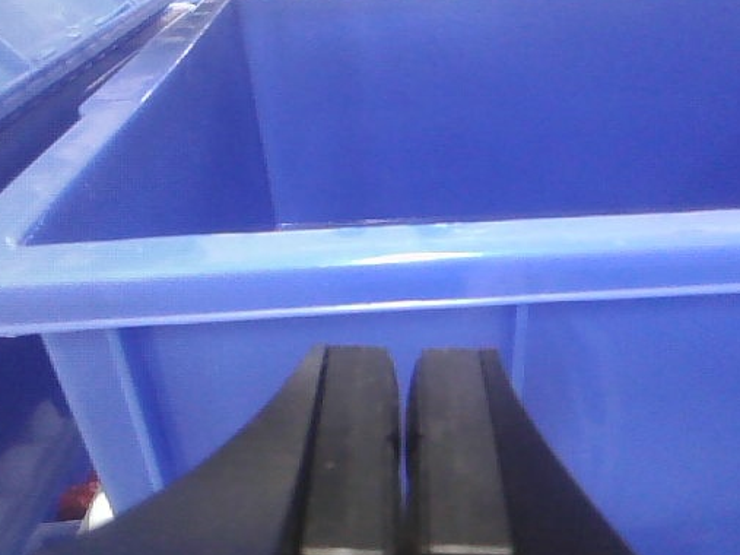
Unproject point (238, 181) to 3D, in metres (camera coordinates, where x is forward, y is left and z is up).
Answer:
(0.433, 0.079, 0.058)

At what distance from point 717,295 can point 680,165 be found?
364mm

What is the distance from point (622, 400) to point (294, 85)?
1.143 ft

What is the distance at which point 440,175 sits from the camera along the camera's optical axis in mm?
522

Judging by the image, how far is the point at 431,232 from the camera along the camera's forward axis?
179 millimetres

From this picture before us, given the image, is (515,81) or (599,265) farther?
(515,81)

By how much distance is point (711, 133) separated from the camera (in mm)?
500

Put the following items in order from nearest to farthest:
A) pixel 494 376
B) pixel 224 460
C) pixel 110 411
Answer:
pixel 224 460, pixel 494 376, pixel 110 411

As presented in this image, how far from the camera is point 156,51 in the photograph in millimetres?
353

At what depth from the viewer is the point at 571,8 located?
45.9cm

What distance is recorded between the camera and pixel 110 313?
0.175 metres

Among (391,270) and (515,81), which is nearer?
(391,270)

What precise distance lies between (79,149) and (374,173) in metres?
0.304

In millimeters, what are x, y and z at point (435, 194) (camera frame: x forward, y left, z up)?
(530, -49, 61)

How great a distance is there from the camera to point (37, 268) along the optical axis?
0.174 meters

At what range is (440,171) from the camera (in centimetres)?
52.0

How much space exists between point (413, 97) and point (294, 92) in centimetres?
8.3

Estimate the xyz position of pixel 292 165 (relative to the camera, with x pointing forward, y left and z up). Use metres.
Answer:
(0.520, 0.056, 0.081)

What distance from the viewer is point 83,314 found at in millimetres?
175

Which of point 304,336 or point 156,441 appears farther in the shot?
point 156,441

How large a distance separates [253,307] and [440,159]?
14.22 inches

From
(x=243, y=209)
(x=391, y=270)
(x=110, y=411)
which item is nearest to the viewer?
(x=391, y=270)

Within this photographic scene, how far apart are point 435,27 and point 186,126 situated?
0.680 ft
